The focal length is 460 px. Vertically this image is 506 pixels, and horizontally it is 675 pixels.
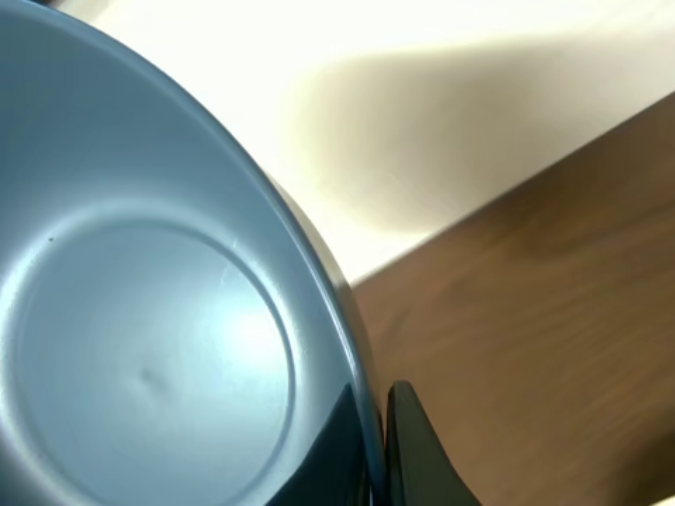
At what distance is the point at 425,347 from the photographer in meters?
0.469

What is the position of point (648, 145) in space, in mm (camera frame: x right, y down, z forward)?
(299, -104, 412)

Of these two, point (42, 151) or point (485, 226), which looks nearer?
point (42, 151)

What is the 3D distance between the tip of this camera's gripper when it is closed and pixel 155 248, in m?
0.085

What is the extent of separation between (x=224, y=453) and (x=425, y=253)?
0.406 meters

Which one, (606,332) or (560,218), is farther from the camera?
(560,218)

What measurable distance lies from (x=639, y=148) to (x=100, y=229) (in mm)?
465

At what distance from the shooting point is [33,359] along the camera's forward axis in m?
0.152

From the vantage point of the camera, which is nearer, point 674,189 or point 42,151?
point 42,151

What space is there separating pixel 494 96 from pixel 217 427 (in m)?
0.361

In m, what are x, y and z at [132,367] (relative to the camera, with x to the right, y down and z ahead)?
(-0.063, 0.035, 0.146)

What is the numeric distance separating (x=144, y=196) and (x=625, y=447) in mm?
376

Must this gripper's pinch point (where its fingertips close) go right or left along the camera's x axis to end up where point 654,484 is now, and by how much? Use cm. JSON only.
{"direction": "right", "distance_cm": 22.3}

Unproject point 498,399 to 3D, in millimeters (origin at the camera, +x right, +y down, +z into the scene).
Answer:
(146, 133, 403)

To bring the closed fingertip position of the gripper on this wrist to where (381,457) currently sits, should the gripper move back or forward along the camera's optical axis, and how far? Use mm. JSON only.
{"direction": "back", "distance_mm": 23}

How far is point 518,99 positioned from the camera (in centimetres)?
39.7

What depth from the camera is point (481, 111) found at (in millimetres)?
403

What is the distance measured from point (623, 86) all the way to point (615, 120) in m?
0.040

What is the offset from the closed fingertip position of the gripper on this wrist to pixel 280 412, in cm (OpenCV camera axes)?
(-2.4, 1.3, 4.2)

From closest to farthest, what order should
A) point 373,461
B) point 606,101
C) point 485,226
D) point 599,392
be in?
1. point 373,461
2. point 599,392
3. point 606,101
4. point 485,226

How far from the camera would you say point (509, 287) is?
1.442 feet

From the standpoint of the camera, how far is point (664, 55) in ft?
1.266

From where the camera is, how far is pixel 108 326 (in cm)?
14.6

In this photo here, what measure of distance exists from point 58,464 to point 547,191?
0.453 m

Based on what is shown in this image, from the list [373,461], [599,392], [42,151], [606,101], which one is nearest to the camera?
[373,461]

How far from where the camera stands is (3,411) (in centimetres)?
15.5

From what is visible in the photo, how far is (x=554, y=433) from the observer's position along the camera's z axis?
0.364 metres
